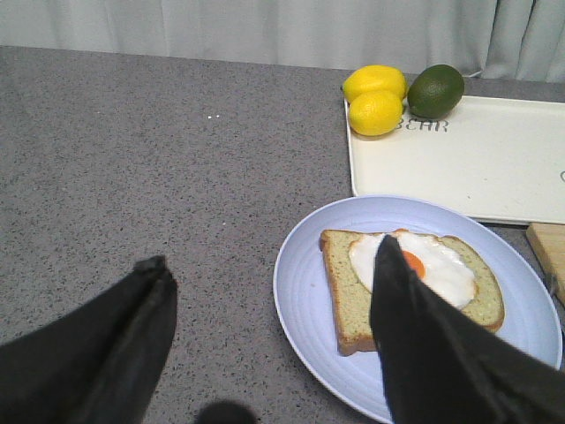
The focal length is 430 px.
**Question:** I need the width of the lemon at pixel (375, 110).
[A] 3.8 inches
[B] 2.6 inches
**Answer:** [B]

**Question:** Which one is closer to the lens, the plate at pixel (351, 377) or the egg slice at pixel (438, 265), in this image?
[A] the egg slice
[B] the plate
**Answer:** [B]

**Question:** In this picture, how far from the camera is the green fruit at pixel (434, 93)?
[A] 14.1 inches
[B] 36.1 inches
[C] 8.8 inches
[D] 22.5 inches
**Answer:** [D]

